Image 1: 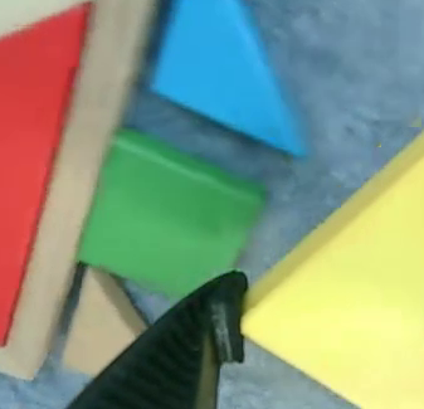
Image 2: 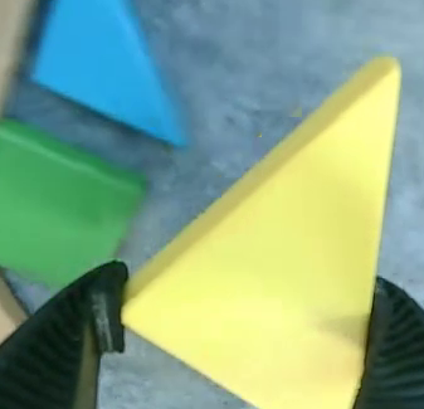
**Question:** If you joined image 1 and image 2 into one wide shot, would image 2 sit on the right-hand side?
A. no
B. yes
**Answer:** B

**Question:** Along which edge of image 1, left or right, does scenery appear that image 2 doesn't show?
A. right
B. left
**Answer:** B

